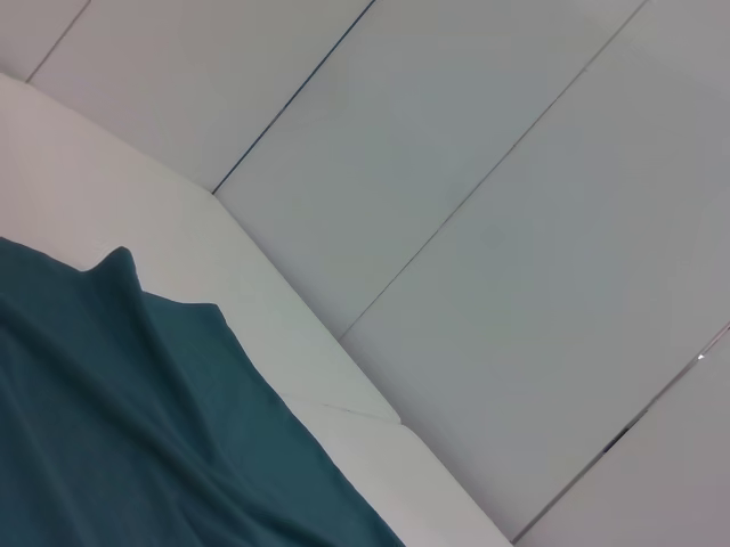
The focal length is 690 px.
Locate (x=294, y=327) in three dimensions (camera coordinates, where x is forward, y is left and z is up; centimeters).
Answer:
(94.8, 8.6, -6.7)

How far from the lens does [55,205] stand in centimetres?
68.1

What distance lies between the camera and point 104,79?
40.61 inches

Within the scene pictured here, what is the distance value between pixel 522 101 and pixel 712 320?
413 millimetres

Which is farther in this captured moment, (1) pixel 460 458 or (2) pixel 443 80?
(2) pixel 443 80

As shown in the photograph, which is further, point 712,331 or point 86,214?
point 712,331

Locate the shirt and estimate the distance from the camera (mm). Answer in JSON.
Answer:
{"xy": [114, 422], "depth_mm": 438}

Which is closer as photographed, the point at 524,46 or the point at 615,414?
the point at 615,414

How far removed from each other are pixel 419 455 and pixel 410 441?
0.03m

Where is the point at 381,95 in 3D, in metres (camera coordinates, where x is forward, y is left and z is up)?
(1.177, -0.041, 0.311)

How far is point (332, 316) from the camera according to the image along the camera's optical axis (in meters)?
1.12

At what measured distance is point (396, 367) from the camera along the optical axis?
104.4cm

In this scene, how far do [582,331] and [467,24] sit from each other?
1.748 feet

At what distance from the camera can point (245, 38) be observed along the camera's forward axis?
1.13 meters

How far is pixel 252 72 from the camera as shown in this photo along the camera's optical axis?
3.881 ft

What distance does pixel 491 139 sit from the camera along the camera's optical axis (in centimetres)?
105.8

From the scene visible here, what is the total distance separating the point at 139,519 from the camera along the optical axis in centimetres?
38.4

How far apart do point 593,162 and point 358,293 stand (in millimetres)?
399
